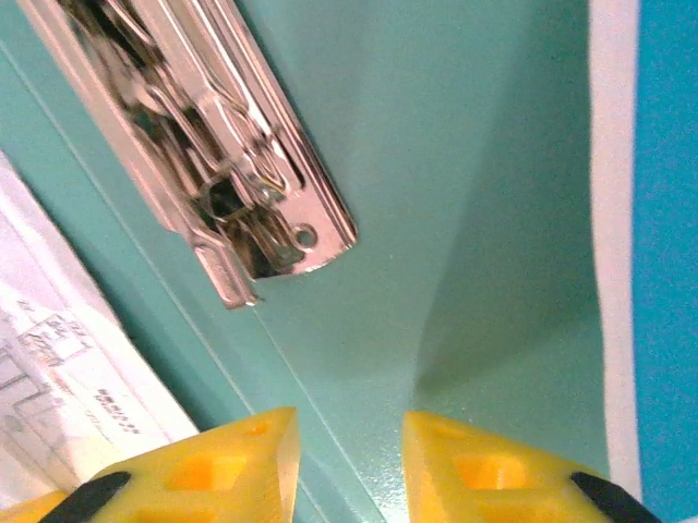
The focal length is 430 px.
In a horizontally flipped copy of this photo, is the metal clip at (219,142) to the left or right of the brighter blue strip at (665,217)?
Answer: right
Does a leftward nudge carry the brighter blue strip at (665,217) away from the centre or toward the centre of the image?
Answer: toward the centre
